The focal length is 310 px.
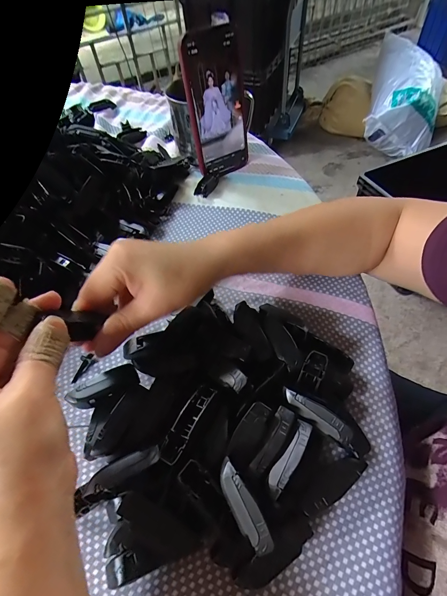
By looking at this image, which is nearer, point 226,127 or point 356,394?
point 356,394

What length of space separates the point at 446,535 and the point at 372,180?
1.24 meters

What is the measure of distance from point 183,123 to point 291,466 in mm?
437

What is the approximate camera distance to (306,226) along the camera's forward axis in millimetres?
268

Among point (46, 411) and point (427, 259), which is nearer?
point (46, 411)

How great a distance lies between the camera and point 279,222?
0.841ft

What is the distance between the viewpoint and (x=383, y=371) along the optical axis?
0.877 ft

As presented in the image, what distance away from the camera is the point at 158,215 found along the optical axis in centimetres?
39.4

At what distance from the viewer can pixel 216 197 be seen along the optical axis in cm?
41.2

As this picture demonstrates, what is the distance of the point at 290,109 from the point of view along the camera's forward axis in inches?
77.26

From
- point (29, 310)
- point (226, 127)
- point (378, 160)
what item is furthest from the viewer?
point (378, 160)

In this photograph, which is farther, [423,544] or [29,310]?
[423,544]

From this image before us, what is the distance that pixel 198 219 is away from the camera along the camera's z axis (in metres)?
0.39

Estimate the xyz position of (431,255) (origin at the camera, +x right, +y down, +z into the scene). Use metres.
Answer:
(0.172, -0.035, 0.253)

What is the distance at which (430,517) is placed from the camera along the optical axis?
0.784 ft

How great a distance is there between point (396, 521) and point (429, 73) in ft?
7.74

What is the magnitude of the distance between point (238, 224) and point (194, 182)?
105mm

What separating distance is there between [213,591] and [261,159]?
0.48m

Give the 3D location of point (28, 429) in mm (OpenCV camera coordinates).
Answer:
(-91, 61, 143)

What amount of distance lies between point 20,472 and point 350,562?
20.5 centimetres

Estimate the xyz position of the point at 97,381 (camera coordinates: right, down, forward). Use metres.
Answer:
(-0.101, 0.067, 0.246)

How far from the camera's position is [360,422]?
24.5 centimetres

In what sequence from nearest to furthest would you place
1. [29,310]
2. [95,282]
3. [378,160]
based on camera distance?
[29,310], [95,282], [378,160]
